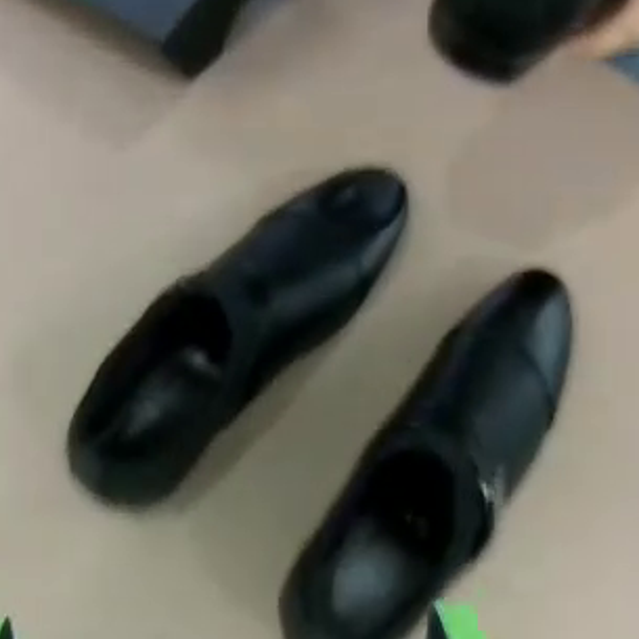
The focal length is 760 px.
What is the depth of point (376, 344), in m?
0.473
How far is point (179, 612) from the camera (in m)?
0.448
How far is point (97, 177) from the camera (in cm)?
52.5
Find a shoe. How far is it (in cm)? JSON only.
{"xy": [212, 342], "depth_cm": 41.8}
